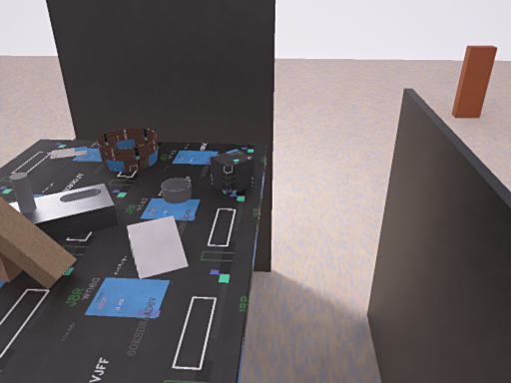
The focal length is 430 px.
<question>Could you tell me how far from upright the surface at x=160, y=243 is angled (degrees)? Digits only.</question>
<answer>57</answer>
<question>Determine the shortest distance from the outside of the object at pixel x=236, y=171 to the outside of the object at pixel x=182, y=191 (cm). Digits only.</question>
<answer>5.6</answer>
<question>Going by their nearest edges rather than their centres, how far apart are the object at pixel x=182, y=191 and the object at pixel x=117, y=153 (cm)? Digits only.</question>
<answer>13.6</answer>
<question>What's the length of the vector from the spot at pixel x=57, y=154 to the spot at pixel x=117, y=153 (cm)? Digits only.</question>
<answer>22.6</answer>
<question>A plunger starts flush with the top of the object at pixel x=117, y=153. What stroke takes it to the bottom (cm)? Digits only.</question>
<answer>5.5</answer>
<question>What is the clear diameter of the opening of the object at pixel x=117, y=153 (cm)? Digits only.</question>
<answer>13.7</answer>
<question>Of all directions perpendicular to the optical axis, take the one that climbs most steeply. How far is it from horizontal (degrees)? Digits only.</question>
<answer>61</answer>
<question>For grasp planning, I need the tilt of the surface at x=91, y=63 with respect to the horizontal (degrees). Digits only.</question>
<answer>90</answer>
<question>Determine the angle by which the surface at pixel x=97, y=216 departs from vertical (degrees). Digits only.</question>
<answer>0</answer>
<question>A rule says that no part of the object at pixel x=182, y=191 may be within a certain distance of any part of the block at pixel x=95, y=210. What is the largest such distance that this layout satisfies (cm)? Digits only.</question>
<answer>10.3</answer>
